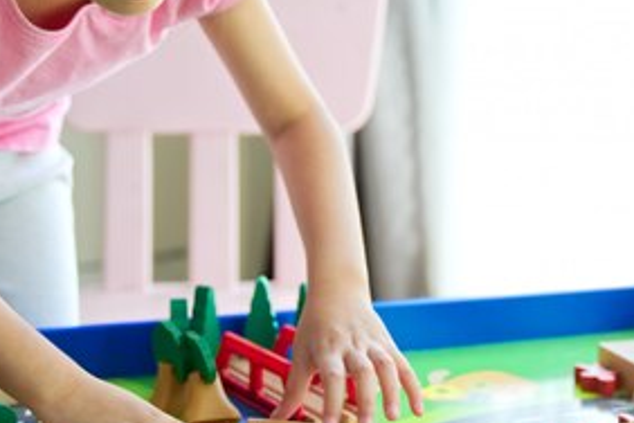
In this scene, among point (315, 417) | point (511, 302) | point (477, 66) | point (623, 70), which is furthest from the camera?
point (477, 66)

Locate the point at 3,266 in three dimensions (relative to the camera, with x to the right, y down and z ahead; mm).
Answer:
(-270, 47, 1181)

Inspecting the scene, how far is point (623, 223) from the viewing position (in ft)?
5.37

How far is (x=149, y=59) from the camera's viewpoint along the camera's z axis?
1600mm

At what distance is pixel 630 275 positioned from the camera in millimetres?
1620

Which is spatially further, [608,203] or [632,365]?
[608,203]

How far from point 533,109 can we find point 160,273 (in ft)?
2.64

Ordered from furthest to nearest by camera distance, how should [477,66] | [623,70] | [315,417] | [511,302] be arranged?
[477,66], [623,70], [511,302], [315,417]

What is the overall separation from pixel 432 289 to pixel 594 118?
52cm

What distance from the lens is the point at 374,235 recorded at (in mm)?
2156

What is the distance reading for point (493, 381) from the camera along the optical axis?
89 cm

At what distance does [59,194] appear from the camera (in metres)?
1.21

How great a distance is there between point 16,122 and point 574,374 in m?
0.52

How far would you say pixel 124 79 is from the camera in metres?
1.60

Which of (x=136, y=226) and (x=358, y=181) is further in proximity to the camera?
(x=358, y=181)

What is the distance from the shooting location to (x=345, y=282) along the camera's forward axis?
2.85ft

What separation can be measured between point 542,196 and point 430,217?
0.33m

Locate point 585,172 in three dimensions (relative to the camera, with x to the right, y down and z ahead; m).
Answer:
(0.34, -0.05, 1.70)

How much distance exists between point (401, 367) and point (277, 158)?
24 centimetres

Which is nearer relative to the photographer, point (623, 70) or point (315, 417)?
point (315, 417)

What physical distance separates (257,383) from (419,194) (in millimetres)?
1303

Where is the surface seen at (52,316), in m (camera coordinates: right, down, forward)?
(-0.23, 0.09, 1.19)

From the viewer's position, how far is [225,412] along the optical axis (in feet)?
2.63
